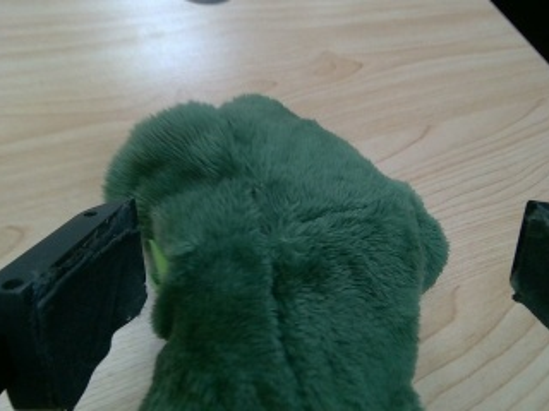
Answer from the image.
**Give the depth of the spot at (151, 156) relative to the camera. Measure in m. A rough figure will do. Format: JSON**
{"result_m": 0.13}

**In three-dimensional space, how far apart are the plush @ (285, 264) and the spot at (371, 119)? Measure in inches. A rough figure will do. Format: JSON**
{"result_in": 6}

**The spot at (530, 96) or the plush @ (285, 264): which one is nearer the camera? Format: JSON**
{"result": "plush @ (285, 264)"}

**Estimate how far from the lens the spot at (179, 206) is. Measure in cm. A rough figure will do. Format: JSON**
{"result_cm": 12}

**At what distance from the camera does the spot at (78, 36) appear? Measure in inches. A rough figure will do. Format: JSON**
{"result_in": 9}

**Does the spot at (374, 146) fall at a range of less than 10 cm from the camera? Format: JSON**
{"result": false}

